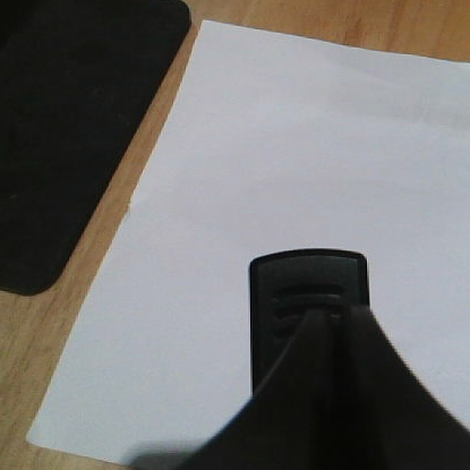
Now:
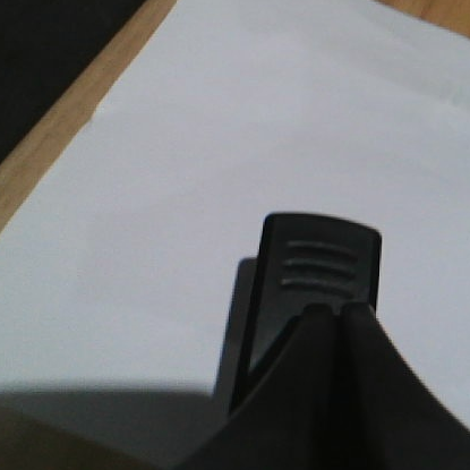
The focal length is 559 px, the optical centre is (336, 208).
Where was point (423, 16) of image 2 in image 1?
[388, 48]
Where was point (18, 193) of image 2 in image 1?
[86, 282]
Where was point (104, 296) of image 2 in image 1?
[168, 351]
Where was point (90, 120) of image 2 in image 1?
[127, 211]
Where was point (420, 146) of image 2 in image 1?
[407, 165]
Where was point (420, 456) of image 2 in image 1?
on the gripper
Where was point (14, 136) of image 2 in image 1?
[73, 237]
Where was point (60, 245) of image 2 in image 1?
[126, 317]
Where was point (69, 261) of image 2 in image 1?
[136, 328]
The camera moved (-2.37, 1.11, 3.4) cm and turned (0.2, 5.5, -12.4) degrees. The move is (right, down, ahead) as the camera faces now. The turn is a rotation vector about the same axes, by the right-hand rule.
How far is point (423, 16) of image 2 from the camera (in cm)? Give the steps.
Match in image 1: (388, 48)
Lens distortion: small
Corrected for the turn = (388, 48) rotated by (-0.2, -5.5, 12.4) degrees = (367, 60)
Shift in x = 367 − 423 = -56 px
Pixels from centre = 367 − 336 = 31 px
Depth = (focal length × move right − pixels from centre × move ahead) ÷ shift = (559 × (-2.37) − 31 × 3.4) ÷ (-56) = (-1324.83 − 105.4) ÷ (-56) = -1430.23 ÷ (-56) = 25.5 cm
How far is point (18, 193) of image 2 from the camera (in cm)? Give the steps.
Match in image 1: (86, 282)
Lens distortion: small
Corrected for the turn = (86, 282) rotated by (-0.2, -5.5, 12.4) degrees = (8, 224)
Shift in y = 224 − 193 = 31 px
Pixels from centre = 224 − 208 = 16 px
Depth = (focal length × move down − pixels from centre × move ahead) ÷ shift = (559 × 1.11 − 16 × 3.4) ÷ 31 = (620.49 − 54.4) ÷ 31 = 566.09 ÷ 31 = 18.3 cm
